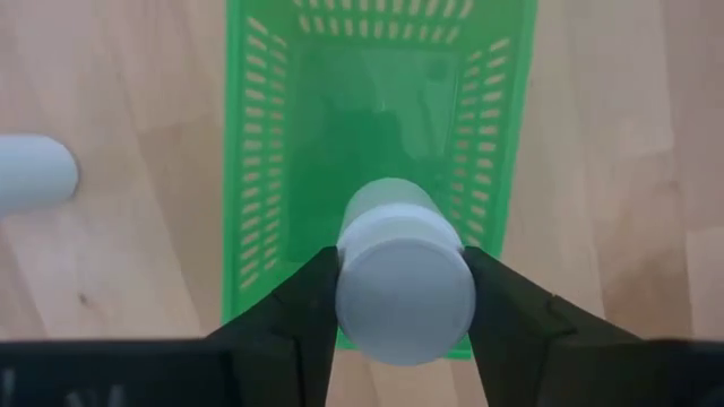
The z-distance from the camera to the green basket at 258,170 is 0.16 m.
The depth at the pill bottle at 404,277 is 0.09 m.
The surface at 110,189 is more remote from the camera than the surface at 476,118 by 0.03 m.
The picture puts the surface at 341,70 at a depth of 0.19 m.
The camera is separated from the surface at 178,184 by 0.20 m.
